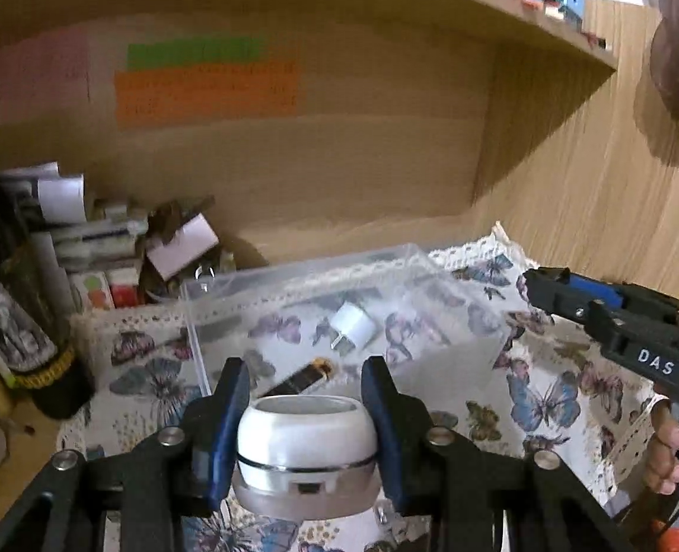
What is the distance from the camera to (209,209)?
416mm

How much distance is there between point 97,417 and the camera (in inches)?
9.75

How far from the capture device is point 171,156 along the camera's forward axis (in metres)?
0.361

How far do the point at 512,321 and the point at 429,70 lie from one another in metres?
0.352

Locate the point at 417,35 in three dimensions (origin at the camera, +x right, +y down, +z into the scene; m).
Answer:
(0.111, -0.317, 0.399)

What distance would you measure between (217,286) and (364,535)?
256 mm

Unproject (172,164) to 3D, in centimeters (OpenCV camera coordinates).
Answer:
(-18.6, -12.7, 36.7)

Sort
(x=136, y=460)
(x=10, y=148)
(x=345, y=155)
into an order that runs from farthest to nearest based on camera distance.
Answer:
(x=345, y=155)
(x=10, y=148)
(x=136, y=460)

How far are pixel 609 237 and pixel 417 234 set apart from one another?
31.1 cm

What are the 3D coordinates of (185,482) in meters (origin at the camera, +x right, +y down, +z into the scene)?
(-0.032, 0.044, 0.064)

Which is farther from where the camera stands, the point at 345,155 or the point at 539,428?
the point at 345,155

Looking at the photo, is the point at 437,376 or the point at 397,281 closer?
the point at 437,376

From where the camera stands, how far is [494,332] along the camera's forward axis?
30.3 cm

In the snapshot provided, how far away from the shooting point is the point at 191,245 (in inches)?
13.87

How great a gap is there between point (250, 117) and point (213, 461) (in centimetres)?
38.7

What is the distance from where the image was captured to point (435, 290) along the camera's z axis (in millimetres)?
393

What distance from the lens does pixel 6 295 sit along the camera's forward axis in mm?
173

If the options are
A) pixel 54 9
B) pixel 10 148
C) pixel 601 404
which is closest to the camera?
pixel 54 9

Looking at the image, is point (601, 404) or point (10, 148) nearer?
point (10, 148)

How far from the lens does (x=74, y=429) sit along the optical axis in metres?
0.235

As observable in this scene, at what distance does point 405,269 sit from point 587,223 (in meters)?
0.263

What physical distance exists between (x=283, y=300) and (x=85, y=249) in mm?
230

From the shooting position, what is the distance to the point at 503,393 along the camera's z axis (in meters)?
0.333
